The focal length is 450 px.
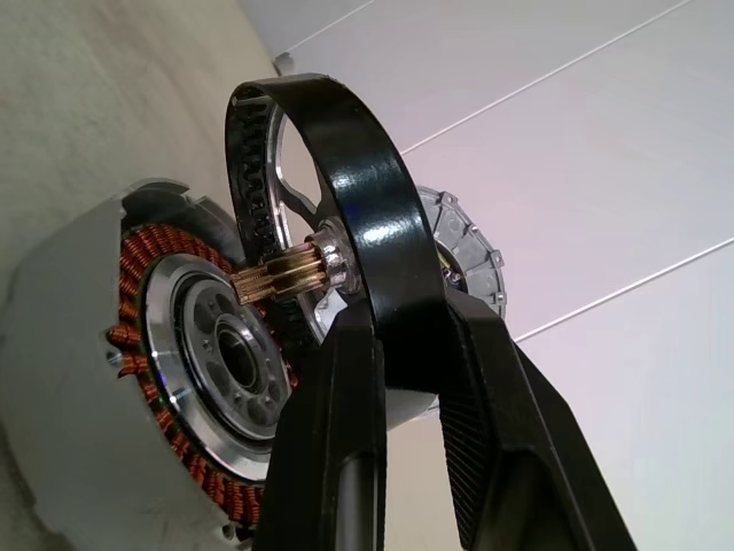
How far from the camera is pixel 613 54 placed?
0.66 m

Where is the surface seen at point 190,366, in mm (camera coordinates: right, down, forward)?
(-39, 21, 104)

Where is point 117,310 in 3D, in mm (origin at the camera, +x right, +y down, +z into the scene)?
(-48, 7, 88)

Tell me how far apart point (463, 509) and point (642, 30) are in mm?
824

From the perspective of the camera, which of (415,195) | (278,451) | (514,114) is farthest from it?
(514,114)

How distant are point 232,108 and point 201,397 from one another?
8.1cm

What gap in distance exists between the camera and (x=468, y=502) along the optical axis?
0.217 ft

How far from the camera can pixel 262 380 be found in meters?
0.13

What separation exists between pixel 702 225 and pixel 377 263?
0.66m

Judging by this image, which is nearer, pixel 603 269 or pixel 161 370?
pixel 161 370

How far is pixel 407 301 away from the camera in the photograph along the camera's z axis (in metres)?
0.08

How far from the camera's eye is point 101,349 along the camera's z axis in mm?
83

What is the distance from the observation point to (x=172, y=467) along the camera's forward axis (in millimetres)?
83

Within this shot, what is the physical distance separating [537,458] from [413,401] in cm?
3.0

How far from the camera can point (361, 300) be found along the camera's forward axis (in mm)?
90

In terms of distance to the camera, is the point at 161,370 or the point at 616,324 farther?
the point at 616,324

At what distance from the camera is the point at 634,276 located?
611mm

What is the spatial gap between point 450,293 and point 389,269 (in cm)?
1.6

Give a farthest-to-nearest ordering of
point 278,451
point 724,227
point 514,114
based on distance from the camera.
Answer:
point 514,114
point 724,227
point 278,451

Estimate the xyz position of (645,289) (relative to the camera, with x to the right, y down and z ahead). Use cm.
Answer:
(38.3, 1.8, 60.3)

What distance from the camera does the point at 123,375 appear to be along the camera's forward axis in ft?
0.27

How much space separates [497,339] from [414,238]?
0.89 inches

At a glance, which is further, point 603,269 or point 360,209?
point 603,269
